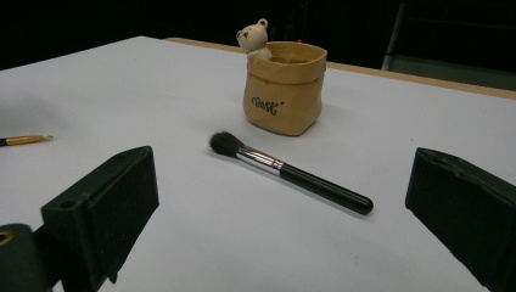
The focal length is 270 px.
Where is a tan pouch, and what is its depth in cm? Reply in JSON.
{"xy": [282, 91], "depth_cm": 24.5}
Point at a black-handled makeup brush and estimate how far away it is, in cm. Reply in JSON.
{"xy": [292, 174], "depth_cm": 20.9}
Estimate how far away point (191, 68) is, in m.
0.461
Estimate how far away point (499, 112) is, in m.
0.309
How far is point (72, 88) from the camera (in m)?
0.398
